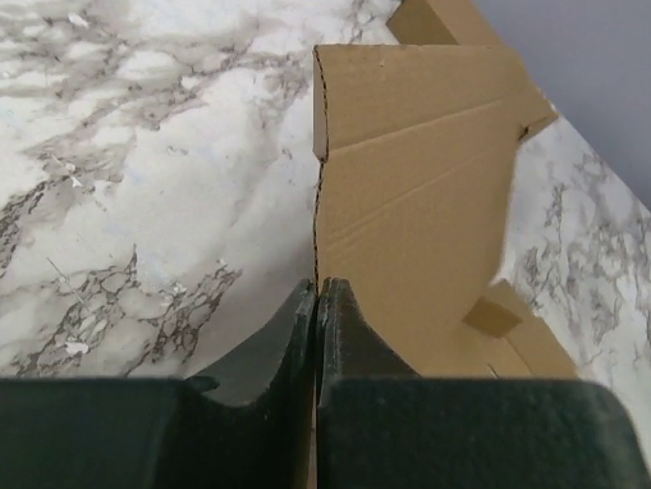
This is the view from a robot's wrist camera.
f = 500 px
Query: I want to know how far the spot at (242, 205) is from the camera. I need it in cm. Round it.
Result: Approximately 31 centimetres.
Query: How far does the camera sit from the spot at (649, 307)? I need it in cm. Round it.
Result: Maybe 54 centimetres.
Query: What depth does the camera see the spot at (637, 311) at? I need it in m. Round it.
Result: Looks like 0.52 metres.
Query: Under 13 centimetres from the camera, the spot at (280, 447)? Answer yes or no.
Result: Yes
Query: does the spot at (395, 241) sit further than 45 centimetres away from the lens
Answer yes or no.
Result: No
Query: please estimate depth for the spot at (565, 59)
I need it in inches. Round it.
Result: It's 26 inches away.
